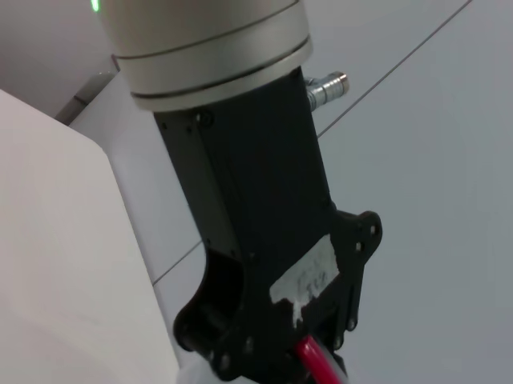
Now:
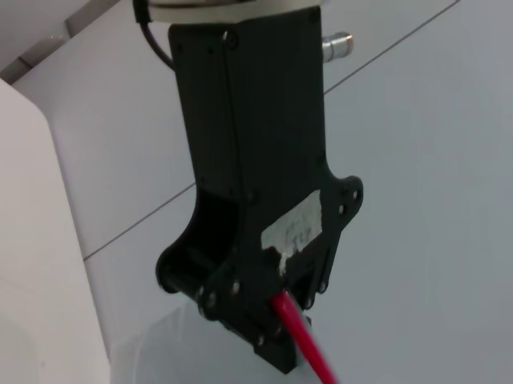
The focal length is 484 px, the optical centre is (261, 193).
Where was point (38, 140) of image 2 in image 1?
[98, 175]
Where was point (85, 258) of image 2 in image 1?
[153, 283]
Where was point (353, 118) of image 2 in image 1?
[397, 115]
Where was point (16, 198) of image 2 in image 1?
[83, 235]
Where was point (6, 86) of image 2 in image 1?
[64, 128]
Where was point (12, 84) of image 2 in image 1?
[71, 123]
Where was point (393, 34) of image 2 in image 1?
[429, 21]
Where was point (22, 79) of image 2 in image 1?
[79, 117]
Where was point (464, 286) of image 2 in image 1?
out of view
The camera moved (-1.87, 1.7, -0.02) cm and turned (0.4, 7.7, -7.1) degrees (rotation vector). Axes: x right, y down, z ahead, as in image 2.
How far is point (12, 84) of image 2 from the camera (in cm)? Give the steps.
Match in image 1: (71, 123)
Lens distortion: small
Corrected for the turn = (71, 123) rotated by (-0.4, -7.7, 7.1) degrees = (3, 93)
Shift in x = 3 − 12 = -9 px, too small to triangulate
Depth by eye ≈ 87.8 cm
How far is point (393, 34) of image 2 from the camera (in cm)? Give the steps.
Match in image 1: (429, 21)
Lens distortion: small
Corrected for the turn = (429, 21) rotated by (-0.4, -7.7, 7.1) degrees = (377, 49)
Shift in x = 377 − 393 = -16 px
Pixels from centre = 377 − 261 = 116 px
Depth = (focal length × move right − pixels from centre × move ahead) ÷ shift = (484 × (-1.87) − 116 × (-0.02)) ÷ (-16) = (-905.08 − (-2.32)) ÷ (-16) = -902.76 ÷ (-16) = 56.4 cm
